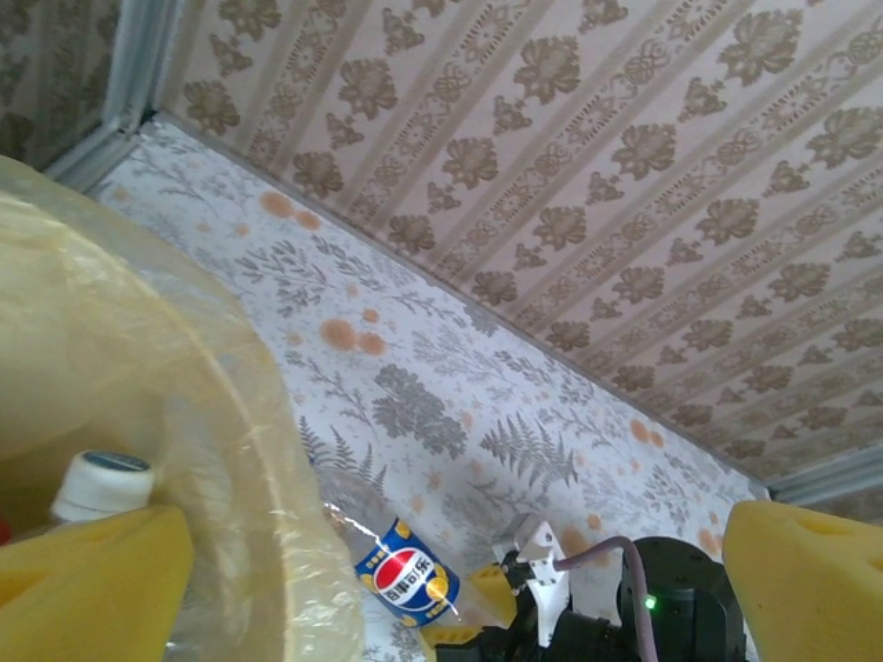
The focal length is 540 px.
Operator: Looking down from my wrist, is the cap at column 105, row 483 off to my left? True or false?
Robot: true
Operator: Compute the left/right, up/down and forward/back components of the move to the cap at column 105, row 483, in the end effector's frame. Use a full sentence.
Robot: Move the gripper 130 mm to the left, 66 mm down and 85 mm forward.
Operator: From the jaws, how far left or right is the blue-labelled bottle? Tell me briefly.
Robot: For the blue-labelled bottle: 42 mm to the left.
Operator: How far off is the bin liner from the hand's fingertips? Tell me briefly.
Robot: 141 mm from the fingertips.
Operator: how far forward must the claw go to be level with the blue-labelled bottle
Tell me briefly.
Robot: I'd say 231 mm.
